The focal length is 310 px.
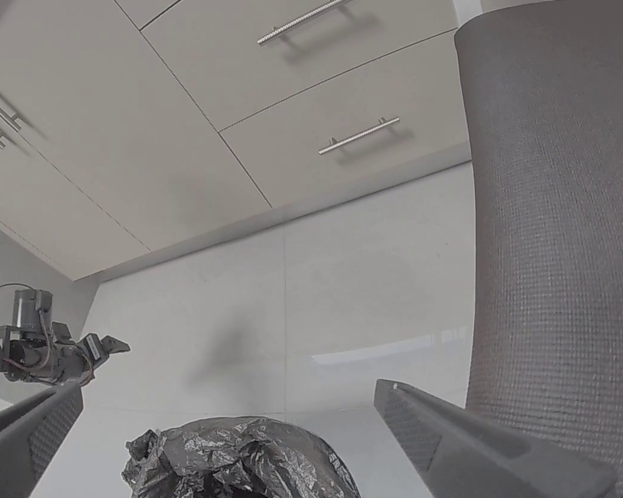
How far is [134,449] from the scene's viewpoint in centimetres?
47.6

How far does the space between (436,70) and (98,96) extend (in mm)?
583

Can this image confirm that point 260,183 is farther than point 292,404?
Yes

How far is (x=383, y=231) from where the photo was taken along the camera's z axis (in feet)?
2.263

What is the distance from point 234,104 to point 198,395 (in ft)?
1.928

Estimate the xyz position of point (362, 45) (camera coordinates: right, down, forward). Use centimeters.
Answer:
(9.2, -30.4, 42.8)

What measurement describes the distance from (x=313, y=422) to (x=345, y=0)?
2.116ft

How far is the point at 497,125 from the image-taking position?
15.0 centimetres

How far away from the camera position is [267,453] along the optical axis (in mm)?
272

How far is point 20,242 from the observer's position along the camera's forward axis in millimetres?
692

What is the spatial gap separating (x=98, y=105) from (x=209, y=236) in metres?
0.463

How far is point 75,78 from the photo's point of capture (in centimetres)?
38.2

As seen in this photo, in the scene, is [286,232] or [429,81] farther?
[286,232]

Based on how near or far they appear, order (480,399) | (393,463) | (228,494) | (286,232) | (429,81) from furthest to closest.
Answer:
1. (286,232)
2. (429,81)
3. (393,463)
4. (228,494)
5. (480,399)

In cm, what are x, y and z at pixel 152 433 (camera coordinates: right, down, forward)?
(-31.7, 40.8, 55.3)

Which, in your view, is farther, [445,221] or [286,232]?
[286,232]

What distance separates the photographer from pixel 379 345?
21.74 inches

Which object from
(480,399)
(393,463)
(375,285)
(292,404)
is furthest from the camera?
(375,285)

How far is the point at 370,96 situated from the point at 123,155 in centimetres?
48.2

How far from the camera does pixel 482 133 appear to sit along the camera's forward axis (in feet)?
0.514

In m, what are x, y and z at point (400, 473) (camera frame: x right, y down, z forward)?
(0.150, 0.331, 0.417)

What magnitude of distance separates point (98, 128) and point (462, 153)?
0.765 meters

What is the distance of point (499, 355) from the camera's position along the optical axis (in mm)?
96
